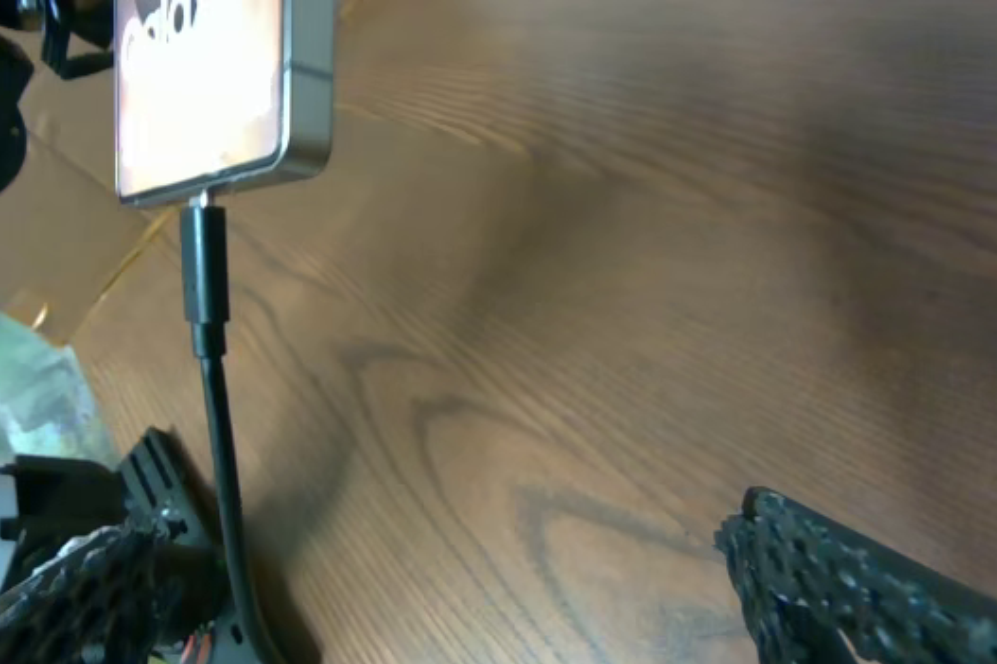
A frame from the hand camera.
How far forward along the approach axis does the phone at (224, 59) sit relative to the gripper's fingertips? Approx. 3.7 cm
In the wrist camera image, what side-to-side and up-down translation aligns the tool tip with the phone at (224, 59)? Left: 3.1 cm, up: 7.1 cm
